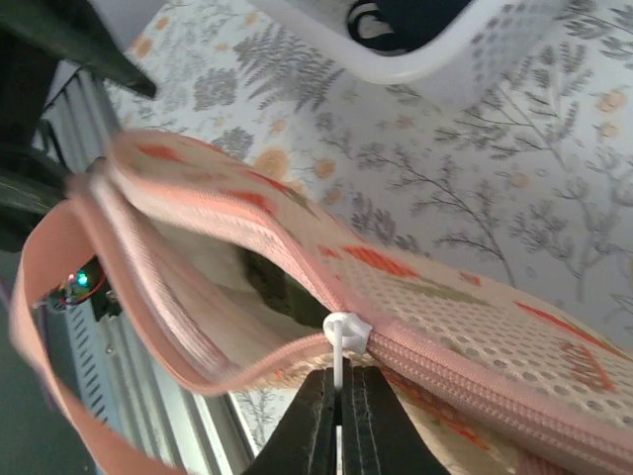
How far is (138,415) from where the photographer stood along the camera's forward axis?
1.184 feet

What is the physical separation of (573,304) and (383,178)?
0.147m

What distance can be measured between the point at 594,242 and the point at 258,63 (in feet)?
1.110

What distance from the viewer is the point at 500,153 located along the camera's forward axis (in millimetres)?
264

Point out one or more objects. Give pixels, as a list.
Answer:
- bra (279, 286)

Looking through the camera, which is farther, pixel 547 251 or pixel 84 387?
pixel 84 387

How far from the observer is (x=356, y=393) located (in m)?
0.077

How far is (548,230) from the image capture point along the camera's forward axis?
0.775ft

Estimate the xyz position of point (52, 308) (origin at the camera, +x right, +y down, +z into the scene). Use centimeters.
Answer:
(-28.8, 7.7, 47.7)

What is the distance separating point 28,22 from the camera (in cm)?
13.3

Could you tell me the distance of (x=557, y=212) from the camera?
0.775 ft

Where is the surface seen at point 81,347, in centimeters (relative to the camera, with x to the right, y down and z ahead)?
(-23.1, 10.9, 42.8)

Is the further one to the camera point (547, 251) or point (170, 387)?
point (170, 387)

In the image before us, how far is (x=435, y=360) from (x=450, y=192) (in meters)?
0.212

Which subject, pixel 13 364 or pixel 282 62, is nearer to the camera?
pixel 282 62

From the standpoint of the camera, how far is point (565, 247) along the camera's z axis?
0.750 ft

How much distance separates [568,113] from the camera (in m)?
0.249

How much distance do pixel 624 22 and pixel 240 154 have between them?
0.302 meters
